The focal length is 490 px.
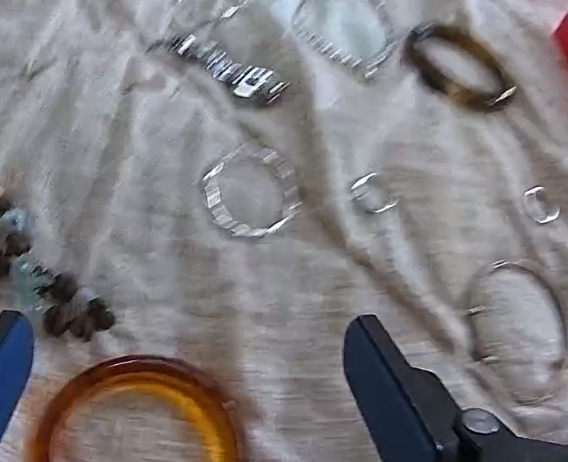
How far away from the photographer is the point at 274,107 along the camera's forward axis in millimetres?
230

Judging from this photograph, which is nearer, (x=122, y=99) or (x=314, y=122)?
(x=122, y=99)

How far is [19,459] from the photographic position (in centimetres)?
13.3

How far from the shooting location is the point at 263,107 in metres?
0.229

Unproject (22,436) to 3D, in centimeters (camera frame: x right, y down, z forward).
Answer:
(-8.3, 7.1, 13.8)

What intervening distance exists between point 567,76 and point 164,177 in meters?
0.328

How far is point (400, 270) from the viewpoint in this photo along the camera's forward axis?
20.7 cm

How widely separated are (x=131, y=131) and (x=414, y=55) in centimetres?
17.5

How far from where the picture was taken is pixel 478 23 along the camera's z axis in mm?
318

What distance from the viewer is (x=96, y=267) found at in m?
0.175

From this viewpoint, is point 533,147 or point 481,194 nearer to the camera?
point 481,194

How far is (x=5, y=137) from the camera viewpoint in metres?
0.179

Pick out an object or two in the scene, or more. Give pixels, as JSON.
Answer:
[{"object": "translucent amber plastic bangle", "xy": [141, 455]}]

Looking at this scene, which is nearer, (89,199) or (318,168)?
(89,199)

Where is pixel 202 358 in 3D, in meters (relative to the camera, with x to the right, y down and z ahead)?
(-0.029, 0.047, 0.175)

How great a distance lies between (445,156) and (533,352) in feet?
0.350

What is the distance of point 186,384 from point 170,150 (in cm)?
9.6

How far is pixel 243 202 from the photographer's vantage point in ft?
0.667
